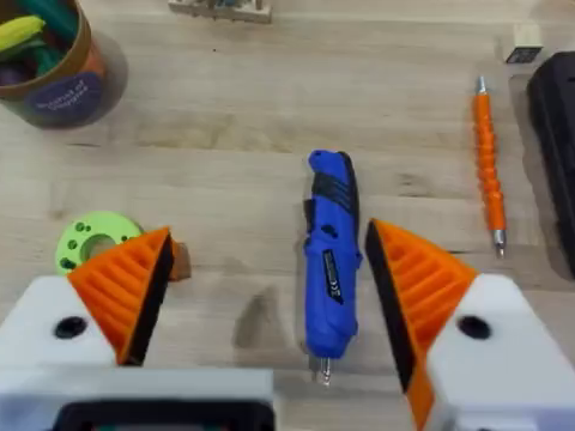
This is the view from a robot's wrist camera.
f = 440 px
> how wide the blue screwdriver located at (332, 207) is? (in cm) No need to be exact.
That'd be about 5 centimetres.
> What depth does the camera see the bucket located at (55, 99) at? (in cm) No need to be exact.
The camera is 45 centimetres from the bucket located at (55, 99).
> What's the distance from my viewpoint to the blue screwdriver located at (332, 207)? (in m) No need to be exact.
I'd estimate 0.43 metres.
